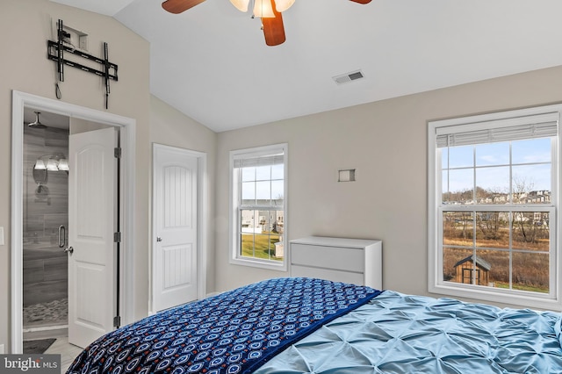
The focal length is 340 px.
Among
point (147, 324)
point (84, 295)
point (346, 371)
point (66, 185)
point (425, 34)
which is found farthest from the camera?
point (66, 185)

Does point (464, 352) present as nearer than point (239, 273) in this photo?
Yes

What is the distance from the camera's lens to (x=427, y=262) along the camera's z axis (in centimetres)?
327

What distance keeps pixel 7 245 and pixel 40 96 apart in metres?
1.04

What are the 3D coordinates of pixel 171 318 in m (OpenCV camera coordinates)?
(-0.51, 0.61, 1.59)

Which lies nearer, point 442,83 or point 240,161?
point 442,83

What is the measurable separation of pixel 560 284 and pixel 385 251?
1407 mm

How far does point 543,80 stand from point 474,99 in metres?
0.50

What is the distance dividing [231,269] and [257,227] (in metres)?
0.71

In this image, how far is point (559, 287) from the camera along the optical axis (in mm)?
2730

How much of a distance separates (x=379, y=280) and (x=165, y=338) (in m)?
2.62

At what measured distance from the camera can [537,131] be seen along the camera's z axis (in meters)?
2.84

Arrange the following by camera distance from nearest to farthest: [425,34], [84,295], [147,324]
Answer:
[147,324]
[425,34]
[84,295]

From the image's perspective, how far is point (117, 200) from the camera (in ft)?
9.80

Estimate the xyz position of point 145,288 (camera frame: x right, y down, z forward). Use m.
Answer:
(-1.23, 0.92, 3.09)

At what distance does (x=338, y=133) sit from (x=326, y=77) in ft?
2.47

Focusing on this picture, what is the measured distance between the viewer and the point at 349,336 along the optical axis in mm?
1390

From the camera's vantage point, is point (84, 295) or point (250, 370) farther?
point (84, 295)

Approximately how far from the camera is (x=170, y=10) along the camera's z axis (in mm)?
1922

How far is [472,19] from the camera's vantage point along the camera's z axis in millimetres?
2434

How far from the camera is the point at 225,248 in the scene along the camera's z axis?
486 cm

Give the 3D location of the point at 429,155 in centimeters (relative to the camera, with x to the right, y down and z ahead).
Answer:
(144, -30, 328)

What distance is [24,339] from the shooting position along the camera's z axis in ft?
10.9
